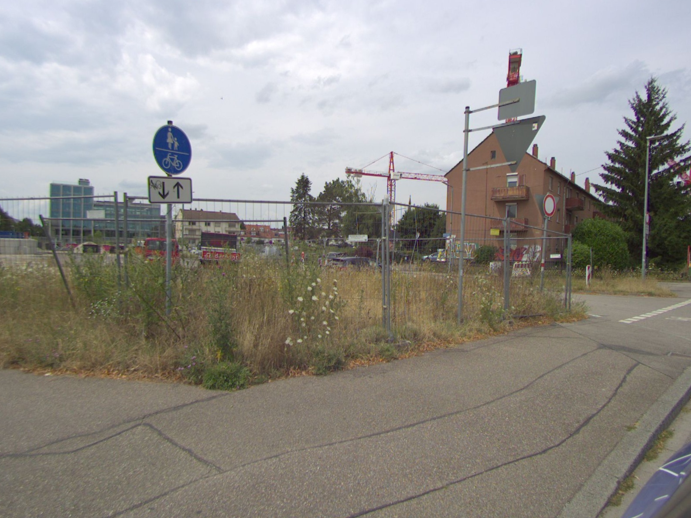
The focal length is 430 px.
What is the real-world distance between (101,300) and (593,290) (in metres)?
20.8

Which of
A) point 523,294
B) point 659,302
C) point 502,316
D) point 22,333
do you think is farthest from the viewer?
point 659,302

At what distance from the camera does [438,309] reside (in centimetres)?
755

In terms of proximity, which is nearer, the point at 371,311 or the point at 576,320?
the point at 371,311

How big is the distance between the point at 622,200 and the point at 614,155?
529 centimetres

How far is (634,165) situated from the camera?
143 feet

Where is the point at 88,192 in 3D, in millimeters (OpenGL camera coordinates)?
(-3327, 825, -5438)

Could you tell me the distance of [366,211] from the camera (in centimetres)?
6521

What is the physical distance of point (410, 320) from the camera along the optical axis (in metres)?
6.65

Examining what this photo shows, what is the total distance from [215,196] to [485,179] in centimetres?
4105

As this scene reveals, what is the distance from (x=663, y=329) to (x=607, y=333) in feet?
8.34

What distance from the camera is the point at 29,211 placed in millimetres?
5825

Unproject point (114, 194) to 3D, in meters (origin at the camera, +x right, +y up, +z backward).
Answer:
(-2.98, 0.81, -5.44)

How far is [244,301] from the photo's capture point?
550 cm

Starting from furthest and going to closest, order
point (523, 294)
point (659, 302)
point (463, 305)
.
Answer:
1. point (659, 302)
2. point (523, 294)
3. point (463, 305)

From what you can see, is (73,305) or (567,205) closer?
(73,305)

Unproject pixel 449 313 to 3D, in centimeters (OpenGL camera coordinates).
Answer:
(173, -87, -731)

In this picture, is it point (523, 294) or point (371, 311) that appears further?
point (523, 294)

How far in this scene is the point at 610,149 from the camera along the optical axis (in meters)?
45.9

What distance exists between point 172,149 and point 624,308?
45.5 ft

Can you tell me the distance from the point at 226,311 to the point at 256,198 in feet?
4.83

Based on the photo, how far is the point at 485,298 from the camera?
7.76 meters

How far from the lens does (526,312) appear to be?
8749mm
